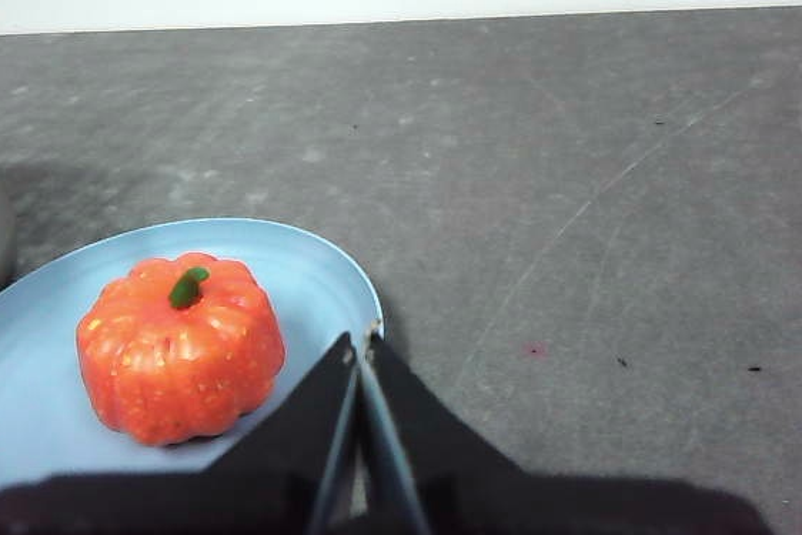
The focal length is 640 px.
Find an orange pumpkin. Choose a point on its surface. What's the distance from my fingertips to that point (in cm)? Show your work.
Where the fingertips would meet: pixel (359, 349), depth ~ 13.4 cm
Orange pumpkin: pixel (181, 348), depth ~ 23.5 cm
Forward = object depth - fingertip depth = 23.5 - 13.4 = 10.1 cm
Right of the fingertips ~ -6.5 cm
Down from the fingertips ~ 1.9 cm
Distance = sqrt(forward**2 + right**2 + down**2) = sqrt(10.1**2 + (-6.5)**2 + 1.9**2) = 12.2 cm
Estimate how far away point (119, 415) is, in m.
0.241
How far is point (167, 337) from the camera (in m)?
0.237
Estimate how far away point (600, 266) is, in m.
0.337
